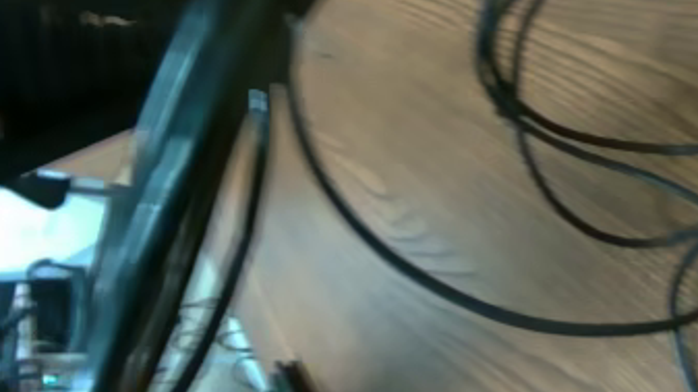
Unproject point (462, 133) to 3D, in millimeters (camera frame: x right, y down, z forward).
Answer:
(81, -44, 467)

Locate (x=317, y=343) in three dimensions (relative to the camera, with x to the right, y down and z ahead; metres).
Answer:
(-0.025, 0.131, 0.613)

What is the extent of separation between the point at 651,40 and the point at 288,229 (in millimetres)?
445

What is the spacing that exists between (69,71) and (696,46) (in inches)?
11.00

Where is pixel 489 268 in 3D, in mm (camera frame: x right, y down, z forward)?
(90, 46, 421)

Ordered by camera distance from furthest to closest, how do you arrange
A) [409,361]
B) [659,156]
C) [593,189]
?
[409,361] → [593,189] → [659,156]

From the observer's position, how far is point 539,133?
39.7 centimetres

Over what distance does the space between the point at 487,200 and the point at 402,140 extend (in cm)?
12.3

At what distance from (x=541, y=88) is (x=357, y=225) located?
0.749 feet

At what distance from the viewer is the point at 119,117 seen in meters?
0.15

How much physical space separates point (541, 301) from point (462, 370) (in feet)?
0.28

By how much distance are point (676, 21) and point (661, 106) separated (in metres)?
0.04

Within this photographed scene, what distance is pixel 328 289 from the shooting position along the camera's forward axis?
2.005 feet

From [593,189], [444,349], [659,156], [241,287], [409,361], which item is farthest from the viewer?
[241,287]

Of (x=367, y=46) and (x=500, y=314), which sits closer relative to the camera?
(x=500, y=314)

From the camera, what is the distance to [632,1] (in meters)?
0.35

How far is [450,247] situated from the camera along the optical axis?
1.510ft

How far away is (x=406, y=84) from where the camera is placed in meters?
0.54

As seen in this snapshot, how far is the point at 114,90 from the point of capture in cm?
15.5

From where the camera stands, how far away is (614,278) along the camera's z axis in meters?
0.33

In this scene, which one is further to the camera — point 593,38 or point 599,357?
point 593,38

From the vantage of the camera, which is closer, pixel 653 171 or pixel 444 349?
pixel 653 171

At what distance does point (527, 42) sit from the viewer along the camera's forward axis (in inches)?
16.51
